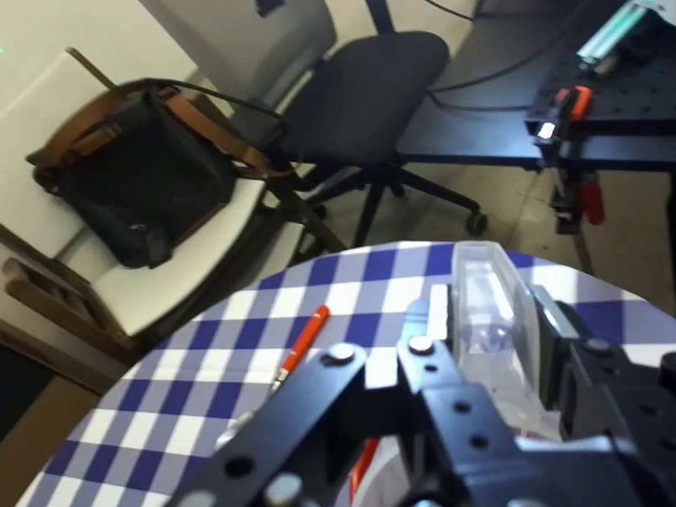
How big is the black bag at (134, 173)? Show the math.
Actual span ≈ 32.5 cm
Opposite edges: (85, 221), (186, 123)
Span in pixels = √((186 - 85)² + (221 - 123)²) = 141 px
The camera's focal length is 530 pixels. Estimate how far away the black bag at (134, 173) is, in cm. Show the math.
Depth = focal length · actual span / span in pixels = 530 · 32.5 / 141 = 122.2 cm
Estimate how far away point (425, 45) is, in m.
1.402
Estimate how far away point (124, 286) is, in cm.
124.7
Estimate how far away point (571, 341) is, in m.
0.129
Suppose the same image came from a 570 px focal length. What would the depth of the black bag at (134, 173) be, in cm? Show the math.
Depth = focal length · actual span / span in pixels = 570 · 32.5 / 141 = 131.4 cm
